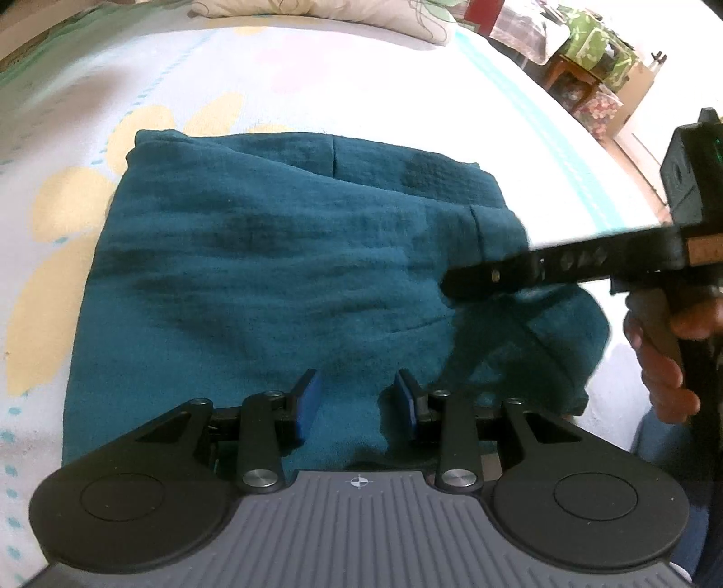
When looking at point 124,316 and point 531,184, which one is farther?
point 531,184

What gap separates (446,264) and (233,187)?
0.12 m

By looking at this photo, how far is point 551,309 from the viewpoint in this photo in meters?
0.16

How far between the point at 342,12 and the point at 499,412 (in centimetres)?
77.8

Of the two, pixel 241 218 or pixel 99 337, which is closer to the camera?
pixel 99 337

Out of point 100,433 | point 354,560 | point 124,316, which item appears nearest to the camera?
point 354,560

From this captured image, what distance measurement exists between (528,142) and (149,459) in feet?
1.64

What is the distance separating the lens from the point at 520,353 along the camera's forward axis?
15.6cm

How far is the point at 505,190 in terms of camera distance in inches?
11.51

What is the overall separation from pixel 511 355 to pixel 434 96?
380 mm

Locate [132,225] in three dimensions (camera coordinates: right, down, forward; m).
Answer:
(-0.116, -0.041, 0.145)

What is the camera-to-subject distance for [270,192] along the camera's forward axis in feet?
0.54

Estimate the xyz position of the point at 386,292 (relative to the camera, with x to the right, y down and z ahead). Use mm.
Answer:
(13, -7, 163)

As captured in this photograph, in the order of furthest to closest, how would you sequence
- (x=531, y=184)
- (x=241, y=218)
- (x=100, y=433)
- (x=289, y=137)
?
(x=531, y=184) > (x=289, y=137) > (x=241, y=218) > (x=100, y=433)

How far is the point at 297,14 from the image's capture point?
0.53 metres

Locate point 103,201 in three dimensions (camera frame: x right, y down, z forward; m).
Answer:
(-0.183, -0.075, 0.187)

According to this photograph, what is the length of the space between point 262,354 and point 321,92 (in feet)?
1.03

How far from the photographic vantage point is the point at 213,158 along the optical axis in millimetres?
162

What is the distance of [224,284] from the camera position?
0.475 ft

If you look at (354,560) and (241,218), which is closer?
(354,560)

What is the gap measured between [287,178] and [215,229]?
4.7 centimetres

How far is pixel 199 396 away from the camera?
126 mm

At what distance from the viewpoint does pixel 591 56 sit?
1.05 m
